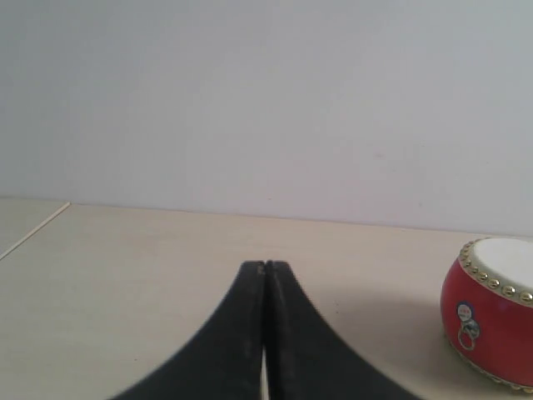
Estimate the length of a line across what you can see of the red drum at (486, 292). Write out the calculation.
Physical size ≈ 12.1 cm
Opposite edges: (486, 238), (486, 375)
Size in the image = 375 - 238 = 137 px
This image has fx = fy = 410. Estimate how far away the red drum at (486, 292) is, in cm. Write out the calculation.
Depth = focal length × physical size / size in the image = 410 × 12.1 / 137 = 36.2 cm
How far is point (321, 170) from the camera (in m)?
0.604
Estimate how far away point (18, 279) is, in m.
0.480
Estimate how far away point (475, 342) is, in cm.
35.7
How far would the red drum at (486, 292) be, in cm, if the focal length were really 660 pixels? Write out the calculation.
Depth = focal length × physical size / size in the image = 660 × 12.1 / 137 = 58.3 cm
